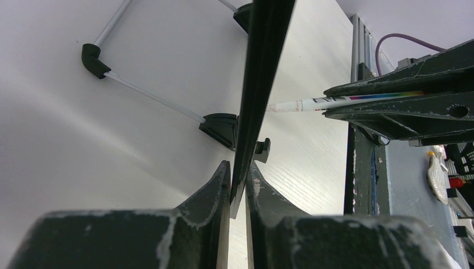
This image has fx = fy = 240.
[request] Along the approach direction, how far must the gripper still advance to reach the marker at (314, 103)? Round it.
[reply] 6 centimeters.
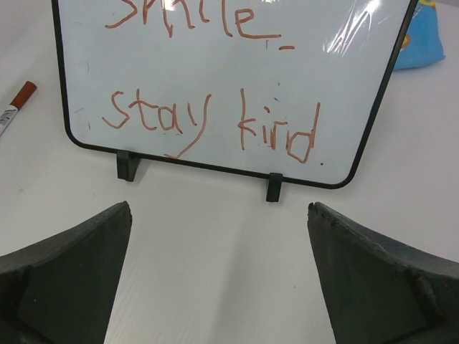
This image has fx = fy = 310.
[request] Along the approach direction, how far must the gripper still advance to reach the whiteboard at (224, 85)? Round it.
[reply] 16 centimeters.
